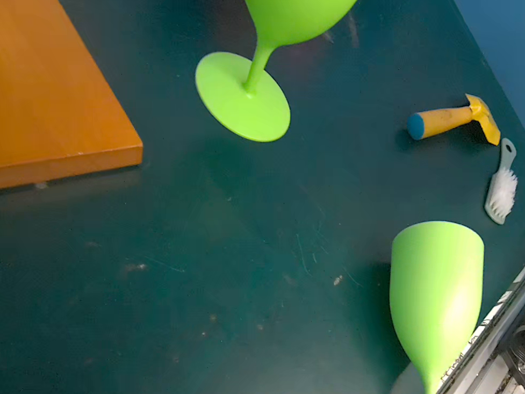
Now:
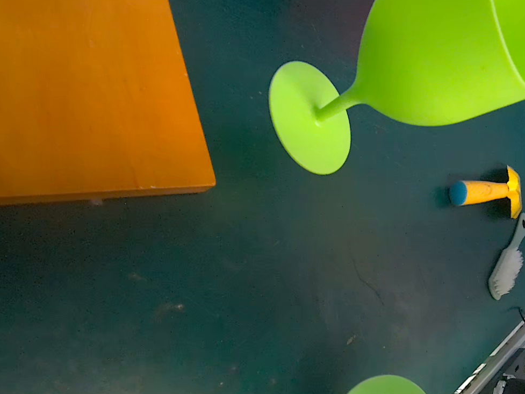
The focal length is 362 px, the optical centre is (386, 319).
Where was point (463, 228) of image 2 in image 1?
[441, 165]
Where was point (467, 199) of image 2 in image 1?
[426, 130]
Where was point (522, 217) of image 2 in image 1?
[504, 142]
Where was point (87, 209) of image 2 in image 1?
[32, 192]
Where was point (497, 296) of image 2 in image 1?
[500, 219]
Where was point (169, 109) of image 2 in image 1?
[82, 89]
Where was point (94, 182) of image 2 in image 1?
[22, 156]
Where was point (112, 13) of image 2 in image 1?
[12, 23]
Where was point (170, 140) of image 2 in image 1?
[89, 114]
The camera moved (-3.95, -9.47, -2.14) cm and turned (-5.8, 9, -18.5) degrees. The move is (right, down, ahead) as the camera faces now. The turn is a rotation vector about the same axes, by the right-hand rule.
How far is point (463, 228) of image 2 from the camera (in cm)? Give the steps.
Same point in image 1: (441, 165)
Lens distortion: small, but non-square pixels can throw off triangulation
Depth: about 43.9 cm
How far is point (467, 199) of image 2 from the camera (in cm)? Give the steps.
Same point in image 1: (426, 130)
Lens distortion: small, but non-square pixels can throw off triangulation
Depth: about 41.1 cm
